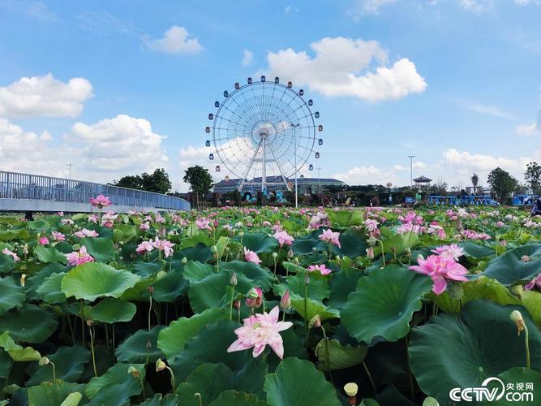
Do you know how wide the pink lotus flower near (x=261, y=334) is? 0.18 metres
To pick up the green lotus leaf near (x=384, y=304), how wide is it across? 0.39 metres
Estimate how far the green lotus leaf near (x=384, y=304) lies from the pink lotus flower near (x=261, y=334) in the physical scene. 0.66 metres
